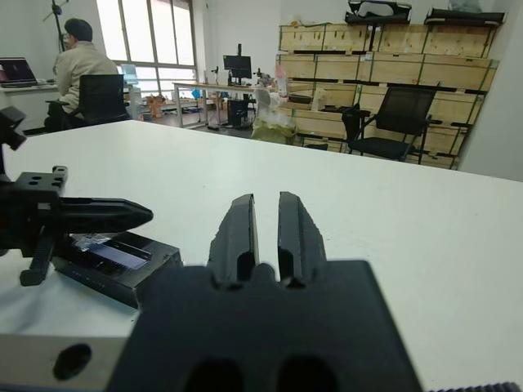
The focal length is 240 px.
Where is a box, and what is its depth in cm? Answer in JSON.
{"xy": [115, 265], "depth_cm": 20.8}
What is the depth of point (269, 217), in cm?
33.6
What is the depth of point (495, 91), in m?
1.845
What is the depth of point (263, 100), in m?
2.670
